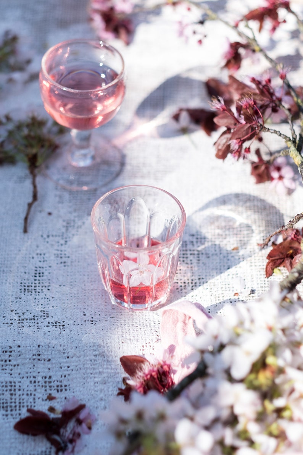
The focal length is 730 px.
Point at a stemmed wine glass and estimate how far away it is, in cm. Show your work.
Location: (83, 109)
Opposite edges: (81, 38), (85, 188)
Span in pixels = √((85 - 81)² + (188 - 38)²) = 150 px
Real span ≈ 12.3 cm
Depth = focal length · real span / span in pixels = 730 · 12.3 / 150 = 59.9 cm
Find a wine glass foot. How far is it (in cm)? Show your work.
Location: (85, 174)
Opposite edges: (45, 174), (123, 159)
Span in pixels = √((123 - 45)² + (174 - 159)²) = 79 px
Real span ≈ 6.8 cm
Depth = focal length · real span / span in pixels = 730 · 6.8 / 79 = 62.8 cm
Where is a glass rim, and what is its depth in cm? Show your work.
Location: (143, 248)
Opposite edges: (90, 217), (185, 223)
Span in pixels = √((185 - 90)² + (223 - 217)²) = 95 px
Real span ≈ 6.3 cm
Depth = focal length · real span / span in pixels = 730 · 6.3 / 95 = 48.4 cm
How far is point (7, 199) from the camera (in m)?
0.586
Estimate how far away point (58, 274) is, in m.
0.541
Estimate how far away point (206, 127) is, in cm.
63.1
